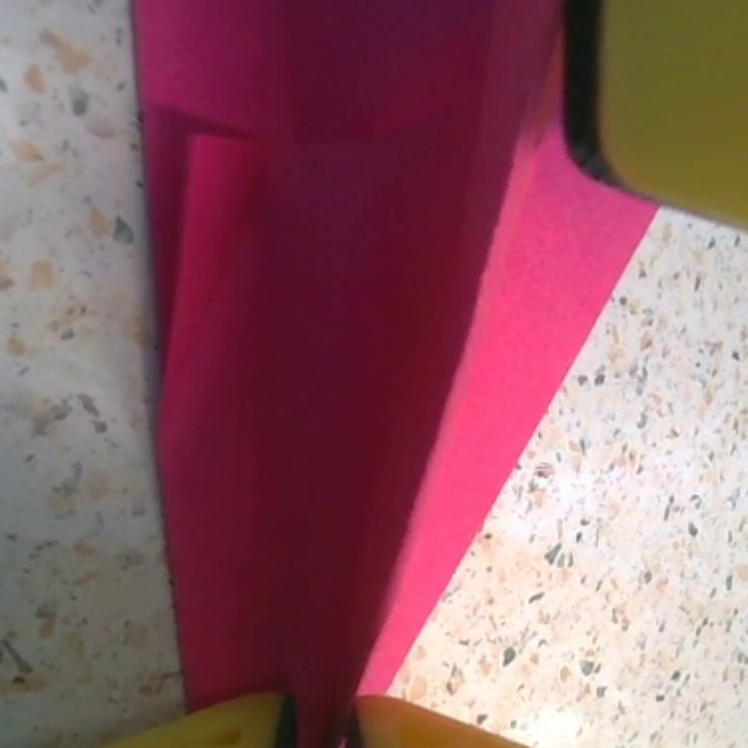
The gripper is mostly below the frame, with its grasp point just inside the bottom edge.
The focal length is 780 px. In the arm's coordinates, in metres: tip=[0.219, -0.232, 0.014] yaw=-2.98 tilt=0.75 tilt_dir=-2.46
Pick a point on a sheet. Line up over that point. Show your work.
Sheet: pixel (310, 366)
Spot straight below the gripper: (319, 730)
Gap right in the picture ≈ -0.004 m
Gap up in the picture ≈ 0.043 m
Picture right, in the arm's axes = (cos(yaw), sin(yaw)) = (cos(-2.98), sin(-2.98)) = (-0.987, -0.161)
Picture up, in the arm's axes = (-sin(yaw), cos(yaw)) = (0.161, -0.987)
Move = gap right × picture right + gap up × picture up = -0.004 × (-0.987, -0.161) + 0.043 × (0.161, -0.987) = (0.011, -0.042) m
New position = tip + move = (0.219, -0.232) + (0.011, -0.042) = (0.230, -0.274) m
Length of the move = √(0.011² + (-0.042)²) = 0.043 m
Lined up before moving (within 0.02 m)? 0.043 ≥ 0.02, so no
